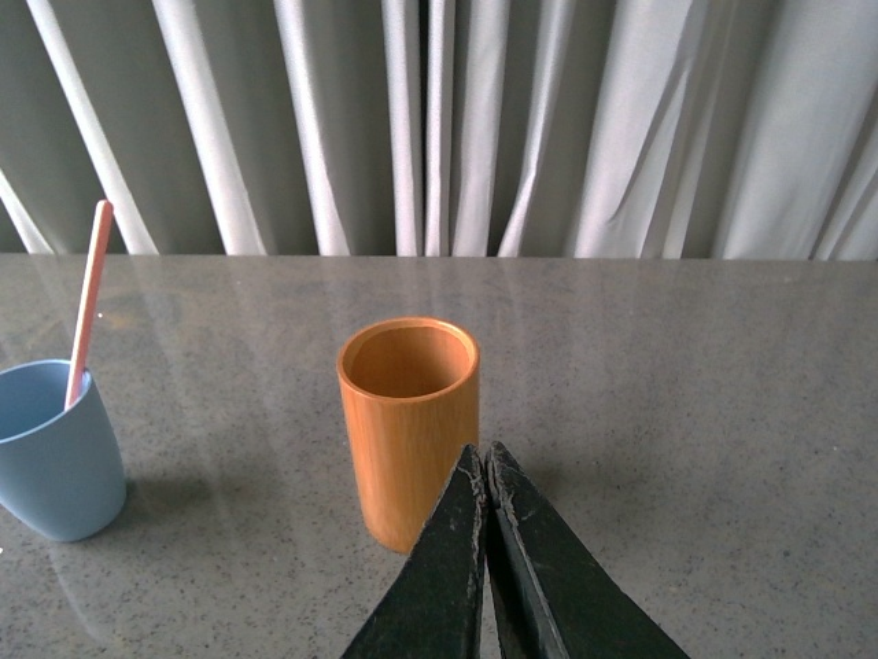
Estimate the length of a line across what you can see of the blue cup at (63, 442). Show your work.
Real size ≈ 11.6 cm
Opposite edges: (63, 360), (63, 540)
Size in the image = 540 - 360 = 180 px
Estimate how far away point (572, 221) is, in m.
0.69
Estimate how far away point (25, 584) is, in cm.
33.3
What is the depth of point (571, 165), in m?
0.65
